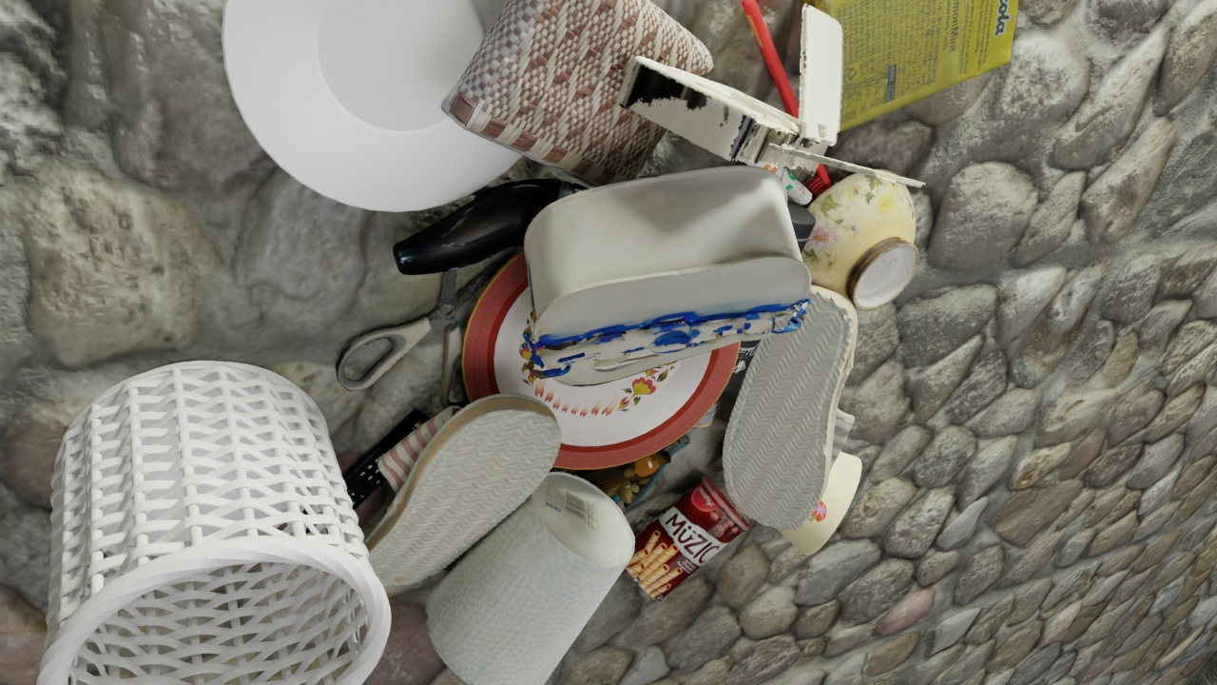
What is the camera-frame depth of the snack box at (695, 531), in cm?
90.1
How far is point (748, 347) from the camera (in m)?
0.728
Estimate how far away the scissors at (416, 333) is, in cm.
66.0
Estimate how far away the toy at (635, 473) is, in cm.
80.3
